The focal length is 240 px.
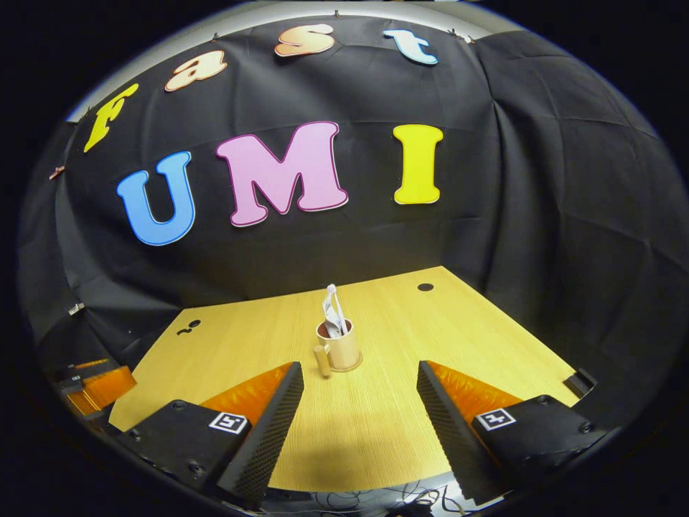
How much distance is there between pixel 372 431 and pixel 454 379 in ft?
1.004

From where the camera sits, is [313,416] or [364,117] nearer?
[313,416]

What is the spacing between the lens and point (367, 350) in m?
0.499

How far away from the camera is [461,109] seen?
583mm

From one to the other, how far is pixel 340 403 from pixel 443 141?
88.4 centimetres

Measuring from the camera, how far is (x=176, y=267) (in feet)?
2.205

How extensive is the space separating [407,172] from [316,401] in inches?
29.29

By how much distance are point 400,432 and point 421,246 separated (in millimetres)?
699

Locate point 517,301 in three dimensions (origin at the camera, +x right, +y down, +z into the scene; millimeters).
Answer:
(721, 198, 746)

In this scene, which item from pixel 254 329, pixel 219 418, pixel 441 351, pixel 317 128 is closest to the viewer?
pixel 219 418

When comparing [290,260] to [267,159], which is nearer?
[267,159]

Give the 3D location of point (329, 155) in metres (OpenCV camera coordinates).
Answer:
(-0.043, -0.338, 0.607)

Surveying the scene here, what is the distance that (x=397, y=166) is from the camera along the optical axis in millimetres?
664

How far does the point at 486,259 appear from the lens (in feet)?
2.743

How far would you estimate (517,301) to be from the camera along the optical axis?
74.6 cm

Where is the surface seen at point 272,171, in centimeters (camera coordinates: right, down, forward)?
(-20.4, -27.8, 59.0)

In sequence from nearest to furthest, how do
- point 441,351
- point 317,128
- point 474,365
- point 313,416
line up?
point 313,416 < point 474,365 < point 441,351 < point 317,128

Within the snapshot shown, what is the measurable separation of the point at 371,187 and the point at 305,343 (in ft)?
1.800

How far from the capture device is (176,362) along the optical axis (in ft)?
1.610

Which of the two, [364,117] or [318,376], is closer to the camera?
[318,376]

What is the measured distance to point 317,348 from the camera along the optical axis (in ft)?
1.339

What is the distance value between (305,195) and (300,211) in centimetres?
5.6

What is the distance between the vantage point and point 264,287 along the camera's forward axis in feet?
2.672
